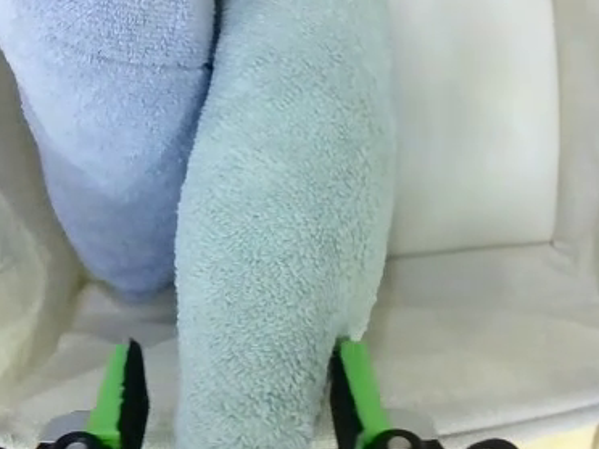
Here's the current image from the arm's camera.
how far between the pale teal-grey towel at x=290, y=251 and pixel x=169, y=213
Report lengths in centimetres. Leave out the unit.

9.8

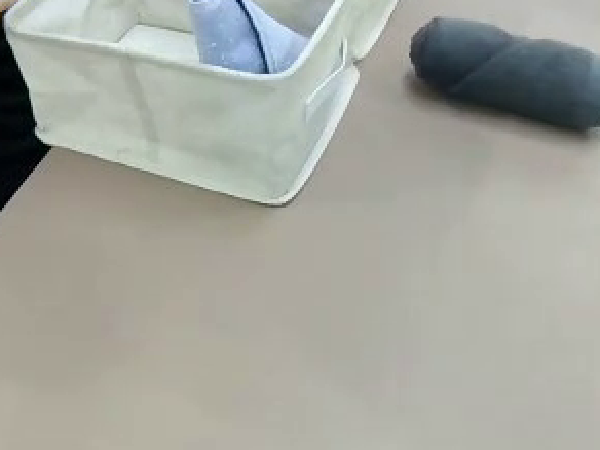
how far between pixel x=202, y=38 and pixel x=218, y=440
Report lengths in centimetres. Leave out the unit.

30.3

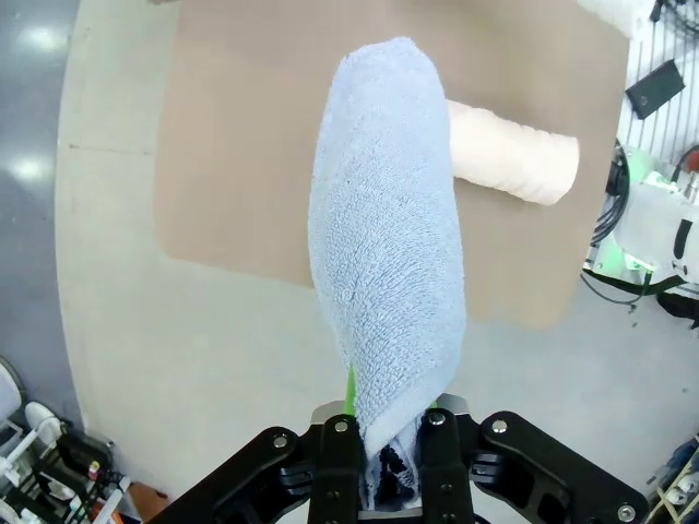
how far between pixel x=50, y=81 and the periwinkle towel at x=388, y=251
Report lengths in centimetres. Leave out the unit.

193.9

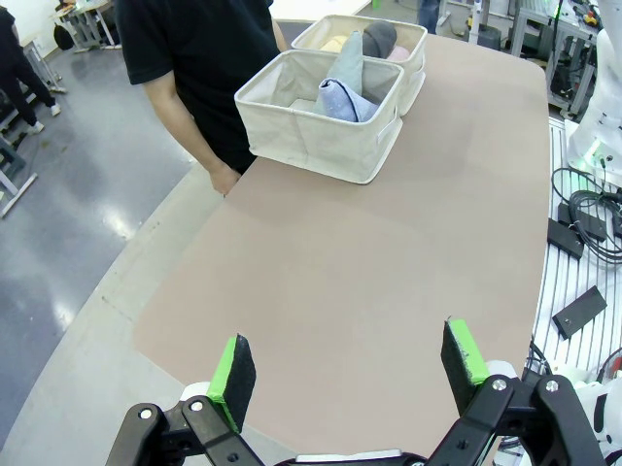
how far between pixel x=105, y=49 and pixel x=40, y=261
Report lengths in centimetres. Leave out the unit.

337.6

